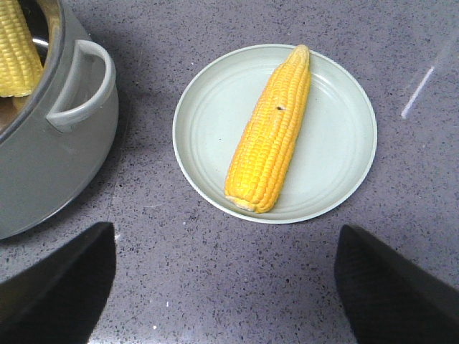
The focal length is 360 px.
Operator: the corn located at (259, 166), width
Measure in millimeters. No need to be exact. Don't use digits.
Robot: Forty-five millimetres.
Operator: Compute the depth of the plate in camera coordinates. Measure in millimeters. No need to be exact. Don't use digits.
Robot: Three hundred fifty-two millimetres.
